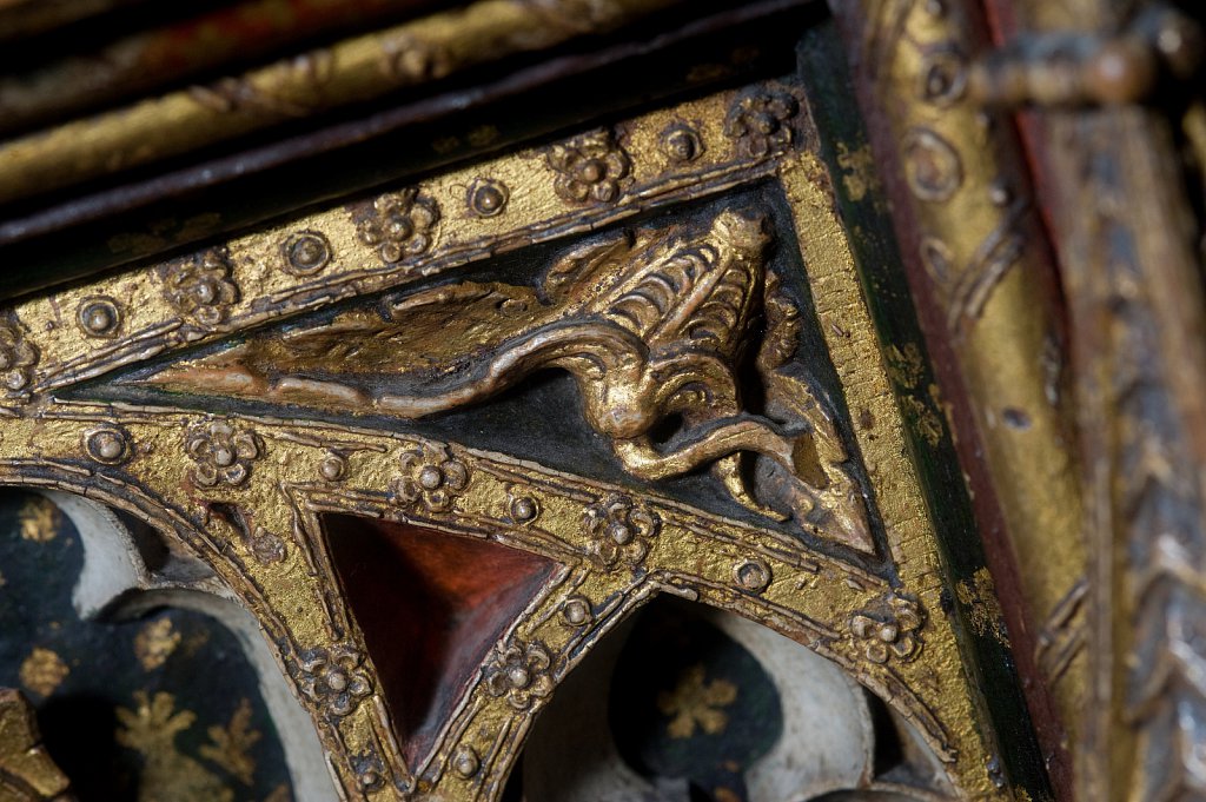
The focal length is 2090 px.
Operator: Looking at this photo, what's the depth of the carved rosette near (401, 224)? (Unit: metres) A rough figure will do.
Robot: 0.31 metres, roughly.
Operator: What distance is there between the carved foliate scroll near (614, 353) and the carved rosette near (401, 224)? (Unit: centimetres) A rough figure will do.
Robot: Straight line: 4 centimetres.
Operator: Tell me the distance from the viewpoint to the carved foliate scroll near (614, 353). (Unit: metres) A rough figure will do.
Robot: Roughly 0.32 metres from the viewpoint.
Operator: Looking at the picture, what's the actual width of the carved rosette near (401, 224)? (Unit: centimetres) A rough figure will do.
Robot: It's about 1 centimetre across.
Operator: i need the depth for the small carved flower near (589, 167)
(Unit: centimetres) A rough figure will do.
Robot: Approximately 30 centimetres.
